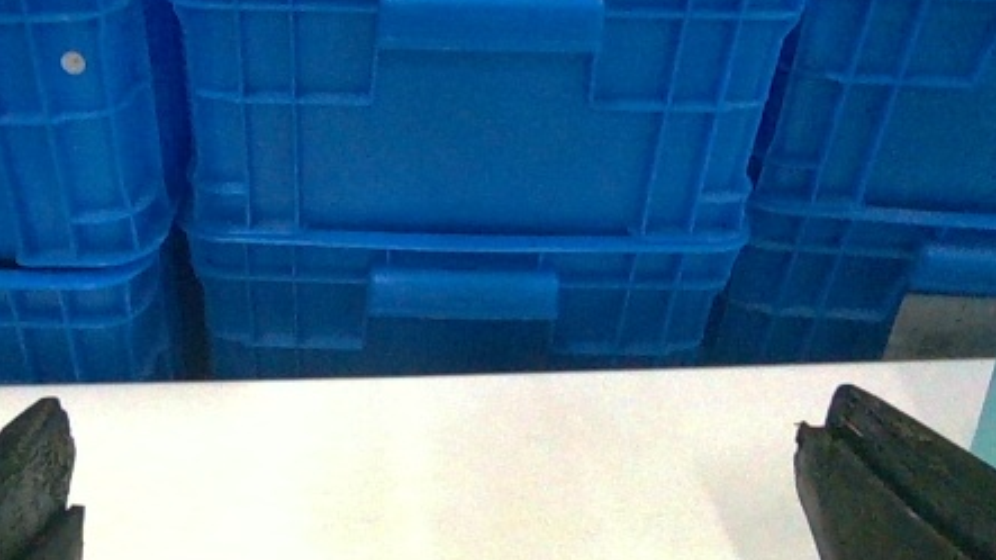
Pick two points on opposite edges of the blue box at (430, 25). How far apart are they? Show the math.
Physical size ≈ 29.2 cm
Edge pixels: (183, 25), (792, 25)
Size in the image = 792 - 183 = 609 px
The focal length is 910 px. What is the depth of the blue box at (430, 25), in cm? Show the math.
Distance from the camera = focal length · physical size / size in the image = 910 · 29.2 / 609 = 43.6 cm
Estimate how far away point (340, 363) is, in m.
0.54
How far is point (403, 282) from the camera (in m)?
0.49
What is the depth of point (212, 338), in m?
0.54
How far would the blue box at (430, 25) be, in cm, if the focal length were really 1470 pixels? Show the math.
Distance from the camera = focal length · physical size / size in the image = 1470 · 29.2 / 609 = 70.5 cm
